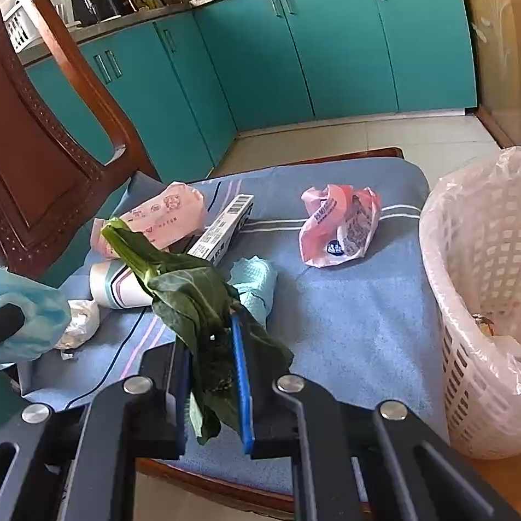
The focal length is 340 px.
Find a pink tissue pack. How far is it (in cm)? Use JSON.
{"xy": [339, 229], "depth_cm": 27.3}
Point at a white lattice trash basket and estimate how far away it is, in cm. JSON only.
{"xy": [491, 241], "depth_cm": 27.6}
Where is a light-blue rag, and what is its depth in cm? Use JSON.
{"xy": [253, 278], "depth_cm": 29.0}
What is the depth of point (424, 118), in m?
1.29
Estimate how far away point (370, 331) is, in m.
0.22
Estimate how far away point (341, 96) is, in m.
1.40
